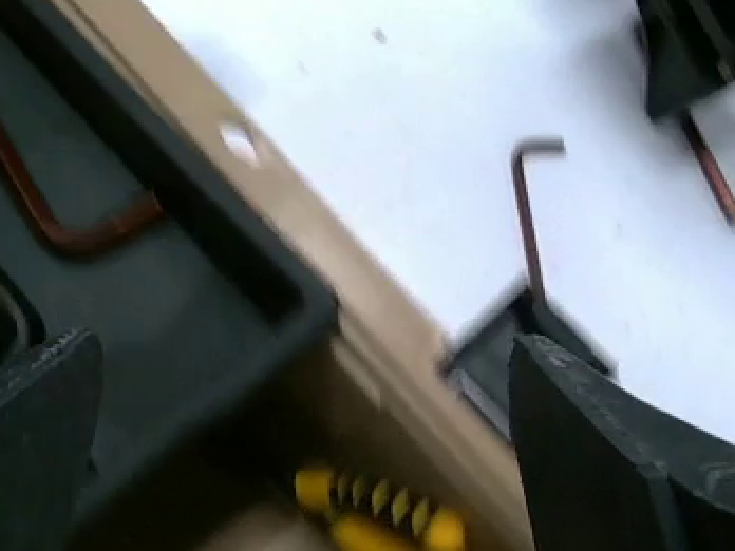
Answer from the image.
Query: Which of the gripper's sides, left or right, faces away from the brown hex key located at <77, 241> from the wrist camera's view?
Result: right
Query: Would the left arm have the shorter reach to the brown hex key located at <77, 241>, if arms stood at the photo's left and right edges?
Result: yes
